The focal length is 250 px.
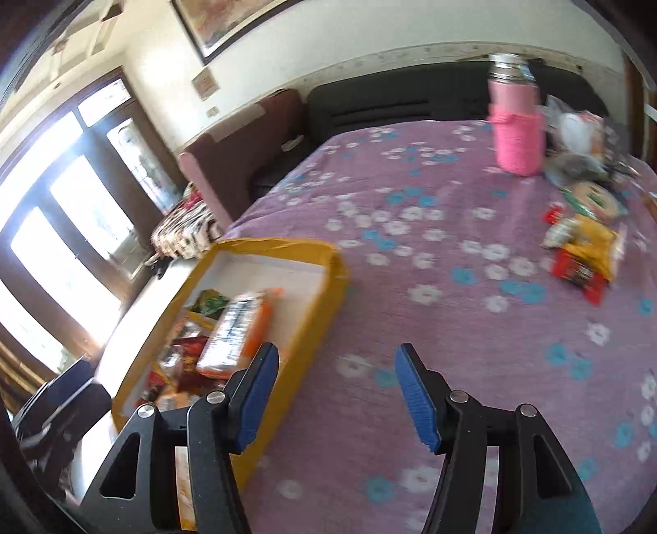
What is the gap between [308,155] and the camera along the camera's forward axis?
1.342m

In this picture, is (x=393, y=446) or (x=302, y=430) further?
(x=302, y=430)

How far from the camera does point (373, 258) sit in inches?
10.84

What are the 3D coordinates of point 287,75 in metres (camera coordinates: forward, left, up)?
(1.365, 0.349, 1.519)

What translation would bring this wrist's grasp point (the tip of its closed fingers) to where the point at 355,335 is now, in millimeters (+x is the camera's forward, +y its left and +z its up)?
(98, -18, -11)

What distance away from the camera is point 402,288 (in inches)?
9.50

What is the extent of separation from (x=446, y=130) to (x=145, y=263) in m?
3.173

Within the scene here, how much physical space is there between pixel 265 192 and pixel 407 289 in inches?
48.49

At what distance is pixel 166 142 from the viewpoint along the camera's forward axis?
2.317 m

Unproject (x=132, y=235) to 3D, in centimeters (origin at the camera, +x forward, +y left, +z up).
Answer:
(225.3, 239.2, 57.0)

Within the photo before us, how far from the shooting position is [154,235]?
210.6 cm

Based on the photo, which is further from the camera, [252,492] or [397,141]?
[397,141]

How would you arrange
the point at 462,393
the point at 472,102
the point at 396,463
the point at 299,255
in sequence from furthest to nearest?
the point at 472,102, the point at 299,255, the point at 396,463, the point at 462,393

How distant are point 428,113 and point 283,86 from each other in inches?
44.51

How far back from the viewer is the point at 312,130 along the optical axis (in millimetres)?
1405

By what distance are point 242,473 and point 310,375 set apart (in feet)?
0.362

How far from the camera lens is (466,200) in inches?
10.78

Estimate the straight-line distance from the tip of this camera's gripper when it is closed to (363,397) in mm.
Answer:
83

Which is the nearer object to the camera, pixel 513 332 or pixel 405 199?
pixel 513 332

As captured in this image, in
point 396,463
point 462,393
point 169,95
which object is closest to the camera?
point 462,393

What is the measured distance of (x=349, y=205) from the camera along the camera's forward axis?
1.102 feet

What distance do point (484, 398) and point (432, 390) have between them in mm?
110

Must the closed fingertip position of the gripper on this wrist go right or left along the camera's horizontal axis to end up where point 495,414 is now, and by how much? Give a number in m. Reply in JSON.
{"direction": "right", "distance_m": 0.054}

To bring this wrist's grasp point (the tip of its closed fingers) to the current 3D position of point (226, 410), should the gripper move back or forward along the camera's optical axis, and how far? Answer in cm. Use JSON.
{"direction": "back", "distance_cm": 5.8}

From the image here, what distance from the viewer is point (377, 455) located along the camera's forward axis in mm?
153

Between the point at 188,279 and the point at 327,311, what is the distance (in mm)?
229

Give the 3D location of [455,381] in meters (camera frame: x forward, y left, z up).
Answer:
(0.168, -0.093, -0.076)
